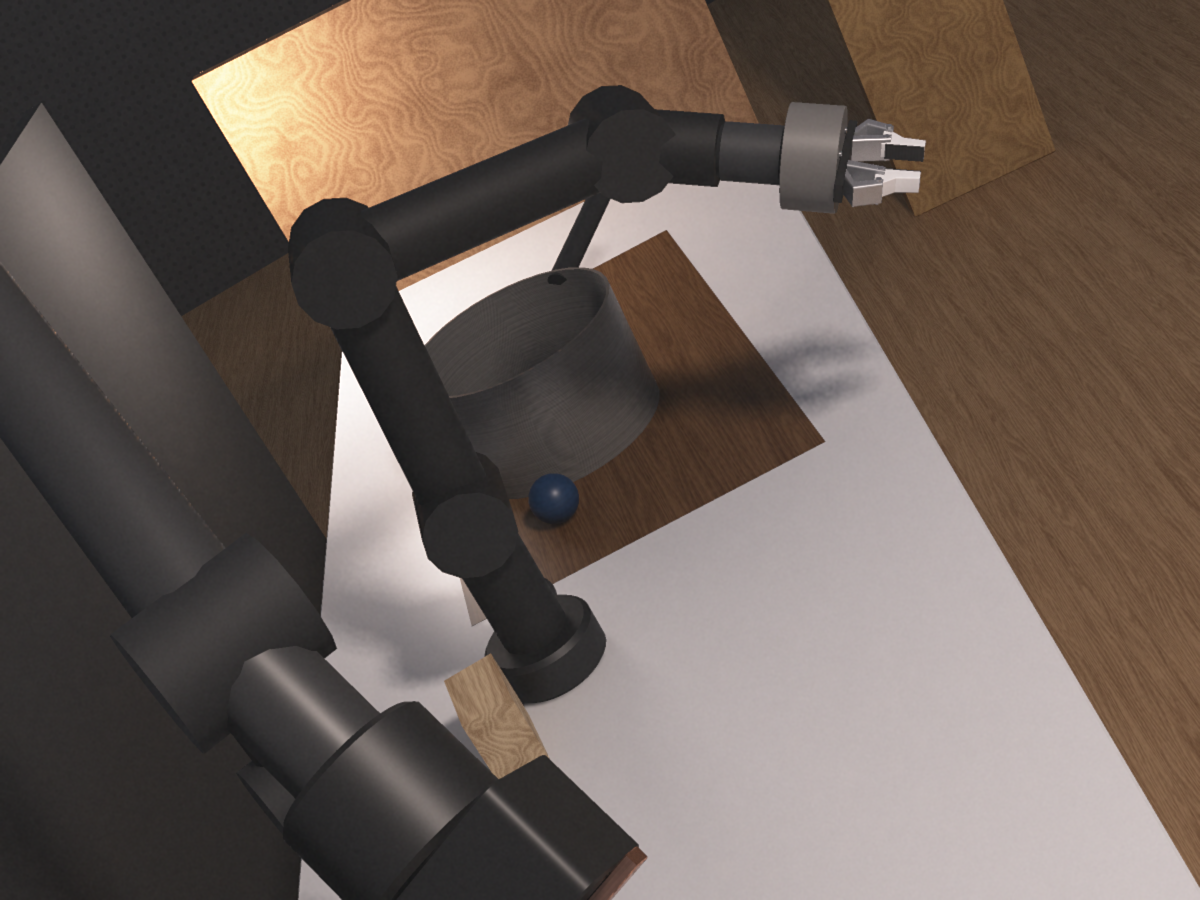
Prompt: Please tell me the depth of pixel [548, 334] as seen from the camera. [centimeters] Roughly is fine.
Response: about 164cm

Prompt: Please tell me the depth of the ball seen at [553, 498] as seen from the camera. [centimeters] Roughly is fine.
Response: about 143cm

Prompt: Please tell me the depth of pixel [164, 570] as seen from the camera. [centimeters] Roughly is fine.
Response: about 67cm

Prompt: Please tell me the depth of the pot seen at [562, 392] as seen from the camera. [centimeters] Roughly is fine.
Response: about 147cm

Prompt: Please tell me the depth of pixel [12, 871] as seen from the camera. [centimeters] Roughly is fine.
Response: about 121cm

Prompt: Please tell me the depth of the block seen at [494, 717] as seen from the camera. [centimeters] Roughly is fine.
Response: about 117cm

